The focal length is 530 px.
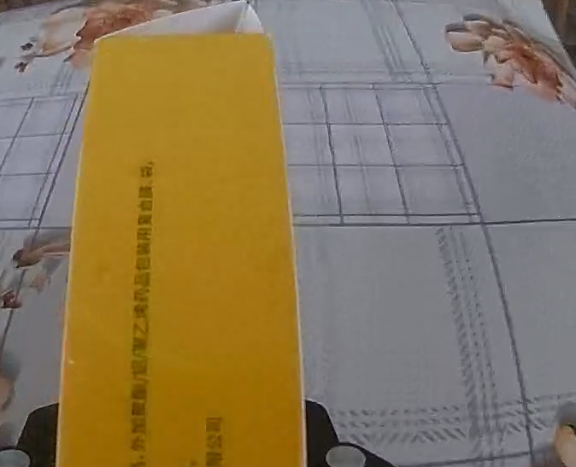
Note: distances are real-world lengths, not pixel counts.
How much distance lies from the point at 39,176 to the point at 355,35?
20.8cm

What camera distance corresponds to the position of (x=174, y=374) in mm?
62

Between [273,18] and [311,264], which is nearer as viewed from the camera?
[311,264]

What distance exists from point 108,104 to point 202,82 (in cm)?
1.6

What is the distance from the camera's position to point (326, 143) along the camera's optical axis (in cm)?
25.3

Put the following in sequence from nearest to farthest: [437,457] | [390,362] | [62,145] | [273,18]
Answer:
[437,457] → [390,362] → [62,145] → [273,18]

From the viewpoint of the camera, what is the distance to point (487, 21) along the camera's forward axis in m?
0.339

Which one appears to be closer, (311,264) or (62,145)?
(311,264)

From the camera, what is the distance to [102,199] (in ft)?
0.233

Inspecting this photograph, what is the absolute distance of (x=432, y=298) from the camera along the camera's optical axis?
0.202 meters

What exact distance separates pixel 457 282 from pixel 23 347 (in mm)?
174

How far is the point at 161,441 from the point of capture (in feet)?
0.192

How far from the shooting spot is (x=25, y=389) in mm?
170

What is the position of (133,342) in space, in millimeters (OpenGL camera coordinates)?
(-19, -14, -63)

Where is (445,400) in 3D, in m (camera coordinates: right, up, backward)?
(0.058, -0.058, -0.176)

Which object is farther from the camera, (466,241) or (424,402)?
(466,241)

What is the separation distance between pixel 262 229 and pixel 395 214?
16.4cm

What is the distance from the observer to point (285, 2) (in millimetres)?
343

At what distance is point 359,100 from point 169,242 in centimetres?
22.5

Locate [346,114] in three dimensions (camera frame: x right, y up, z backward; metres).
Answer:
(0.032, 0.061, -0.268)

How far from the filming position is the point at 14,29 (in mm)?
331

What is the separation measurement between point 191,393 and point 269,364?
10 mm

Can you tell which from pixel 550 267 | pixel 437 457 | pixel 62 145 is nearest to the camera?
pixel 437 457
